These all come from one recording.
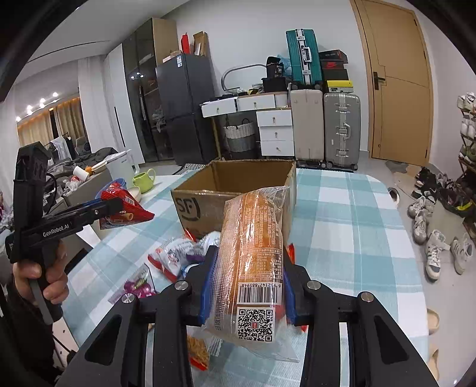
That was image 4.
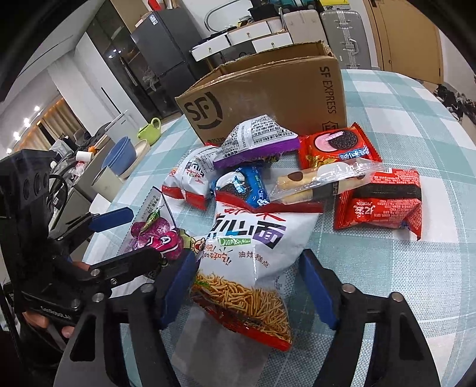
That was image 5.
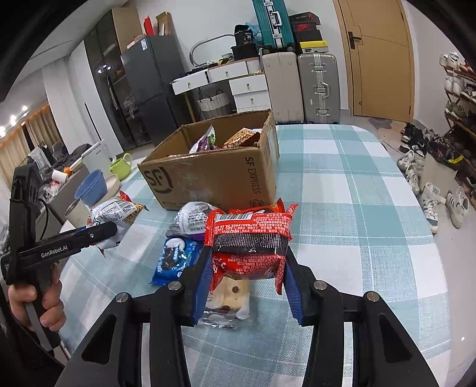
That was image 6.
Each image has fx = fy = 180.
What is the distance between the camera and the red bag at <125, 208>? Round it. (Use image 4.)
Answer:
19 cm
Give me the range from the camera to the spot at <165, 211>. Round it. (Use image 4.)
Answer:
48 cm
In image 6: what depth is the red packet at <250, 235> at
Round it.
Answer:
11 cm
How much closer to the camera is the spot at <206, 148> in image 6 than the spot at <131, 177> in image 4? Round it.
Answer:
67 cm
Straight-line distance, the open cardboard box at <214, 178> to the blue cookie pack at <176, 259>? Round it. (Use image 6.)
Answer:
12 cm
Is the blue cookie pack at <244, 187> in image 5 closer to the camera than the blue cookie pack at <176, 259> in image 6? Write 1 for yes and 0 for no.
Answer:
1
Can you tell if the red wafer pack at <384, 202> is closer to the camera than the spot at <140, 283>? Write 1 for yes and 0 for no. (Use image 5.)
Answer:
1
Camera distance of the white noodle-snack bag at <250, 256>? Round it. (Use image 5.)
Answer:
10 cm
